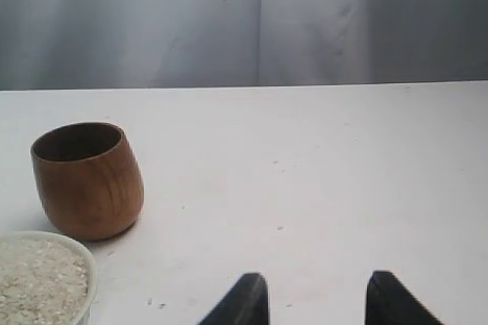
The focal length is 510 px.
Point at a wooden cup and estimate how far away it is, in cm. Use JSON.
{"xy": [84, 165], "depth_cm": 38.1}
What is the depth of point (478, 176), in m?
0.50
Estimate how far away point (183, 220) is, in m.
0.44
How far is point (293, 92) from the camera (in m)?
0.66
